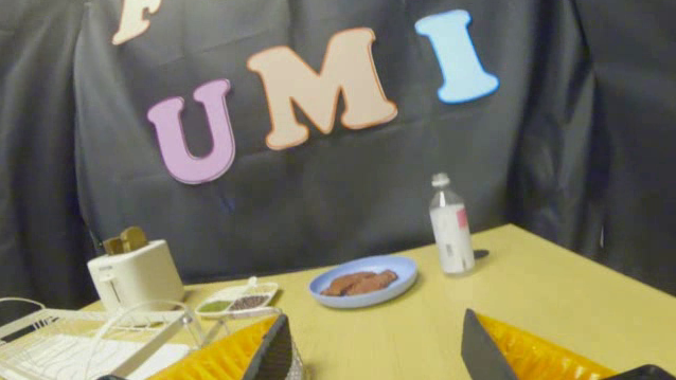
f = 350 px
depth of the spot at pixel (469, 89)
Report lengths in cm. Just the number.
81

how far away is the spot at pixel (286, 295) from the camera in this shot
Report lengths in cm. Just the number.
64

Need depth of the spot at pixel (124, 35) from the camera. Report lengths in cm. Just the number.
98

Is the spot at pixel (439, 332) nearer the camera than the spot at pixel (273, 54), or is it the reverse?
spot at pixel (439, 332)

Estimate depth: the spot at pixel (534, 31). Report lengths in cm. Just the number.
72

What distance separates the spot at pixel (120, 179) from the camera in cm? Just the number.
99

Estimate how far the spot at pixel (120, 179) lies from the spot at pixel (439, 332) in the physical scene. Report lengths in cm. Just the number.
107

